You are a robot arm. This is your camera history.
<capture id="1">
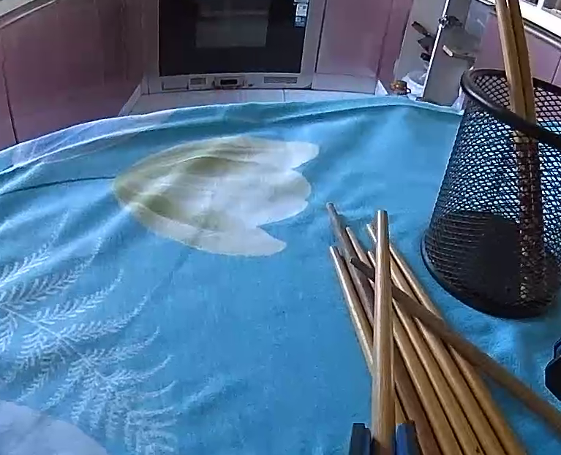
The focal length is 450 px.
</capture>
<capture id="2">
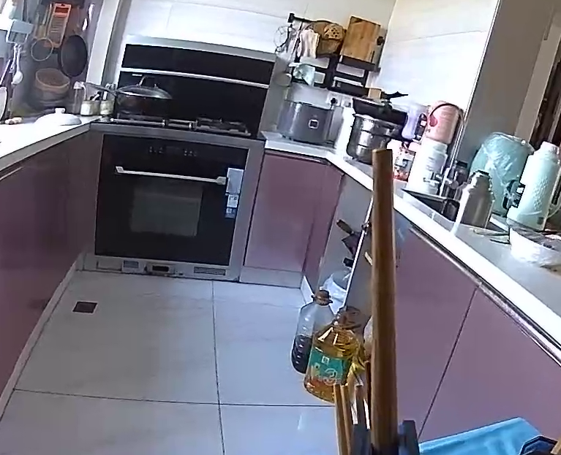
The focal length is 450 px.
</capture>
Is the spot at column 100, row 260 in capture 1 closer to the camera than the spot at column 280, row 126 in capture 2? Yes
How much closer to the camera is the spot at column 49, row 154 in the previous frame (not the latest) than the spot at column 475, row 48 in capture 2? 137.3 centimeters
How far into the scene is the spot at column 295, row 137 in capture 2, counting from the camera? Roughly 247.7 centimeters
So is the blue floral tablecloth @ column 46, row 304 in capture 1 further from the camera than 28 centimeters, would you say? No
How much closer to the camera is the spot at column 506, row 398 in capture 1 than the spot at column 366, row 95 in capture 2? 259.1 centimeters
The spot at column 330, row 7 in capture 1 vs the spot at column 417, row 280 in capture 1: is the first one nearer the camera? No
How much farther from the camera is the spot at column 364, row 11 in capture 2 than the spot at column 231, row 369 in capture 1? 250.0 centimeters
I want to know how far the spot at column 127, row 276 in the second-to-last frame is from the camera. Roughly 21.5 centimeters
